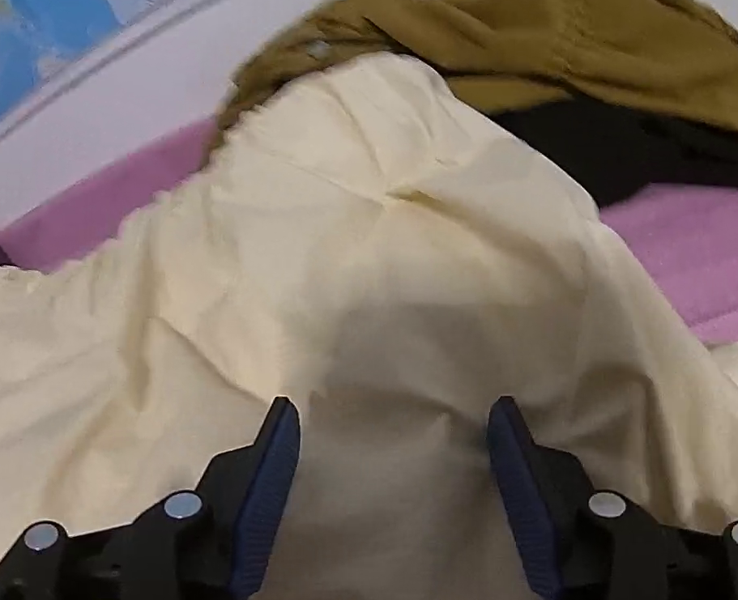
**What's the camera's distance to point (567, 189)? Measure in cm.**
Close to 14.2 cm.

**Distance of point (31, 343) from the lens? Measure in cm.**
Looks like 22.8 cm.

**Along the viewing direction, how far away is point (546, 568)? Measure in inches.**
I'd estimate 2.7 in.

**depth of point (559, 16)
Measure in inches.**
7.7 in.

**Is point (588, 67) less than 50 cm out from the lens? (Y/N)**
Y

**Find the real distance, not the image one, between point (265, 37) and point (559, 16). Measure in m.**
It's about 0.277 m.

